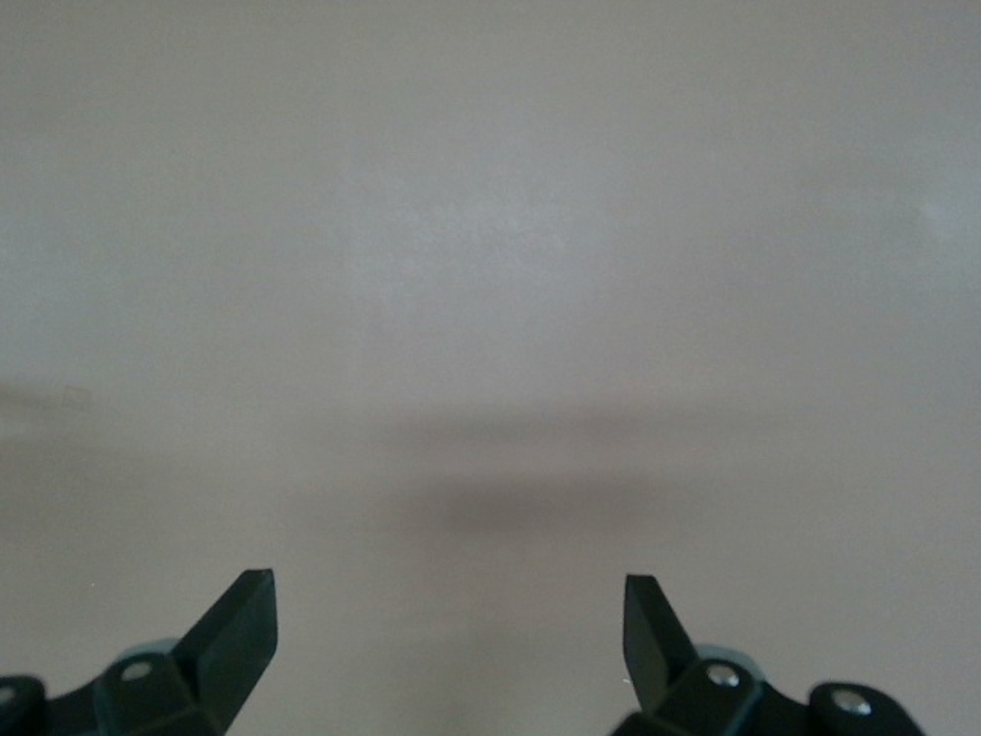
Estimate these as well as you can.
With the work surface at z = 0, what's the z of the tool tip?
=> I'd estimate 424 mm.
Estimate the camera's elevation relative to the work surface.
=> The camera is at 581 mm.
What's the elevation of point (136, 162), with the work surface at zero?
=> It's 0 mm up.
